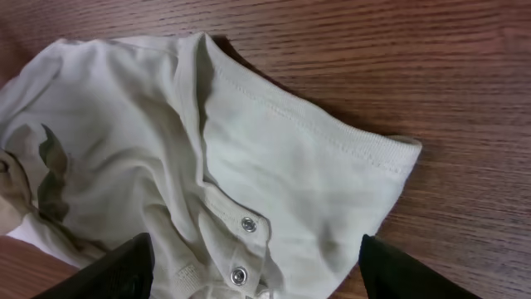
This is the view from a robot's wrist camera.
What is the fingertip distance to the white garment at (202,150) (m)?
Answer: roughly 0.083m
